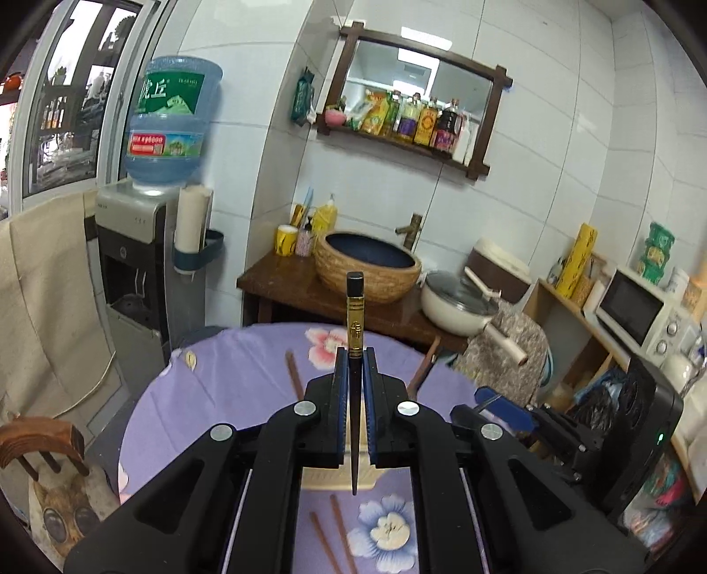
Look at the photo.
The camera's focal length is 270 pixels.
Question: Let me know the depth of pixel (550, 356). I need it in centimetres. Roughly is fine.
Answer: 97 cm

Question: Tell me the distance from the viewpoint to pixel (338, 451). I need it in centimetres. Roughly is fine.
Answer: 6 cm

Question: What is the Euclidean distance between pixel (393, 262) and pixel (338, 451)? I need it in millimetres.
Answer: 1030 mm

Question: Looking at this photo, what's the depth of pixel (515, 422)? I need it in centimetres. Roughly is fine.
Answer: 17 cm

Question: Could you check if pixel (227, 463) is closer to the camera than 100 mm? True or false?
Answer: True

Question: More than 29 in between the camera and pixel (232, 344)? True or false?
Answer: False

